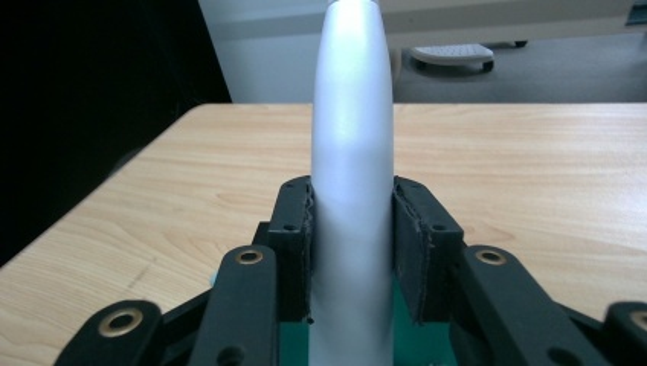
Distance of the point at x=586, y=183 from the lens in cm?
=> 25.1 centimeters
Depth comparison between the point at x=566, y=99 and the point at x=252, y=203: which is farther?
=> the point at x=566, y=99
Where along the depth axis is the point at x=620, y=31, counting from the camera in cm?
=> 103.7 centimeters
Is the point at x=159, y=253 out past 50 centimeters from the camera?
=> no
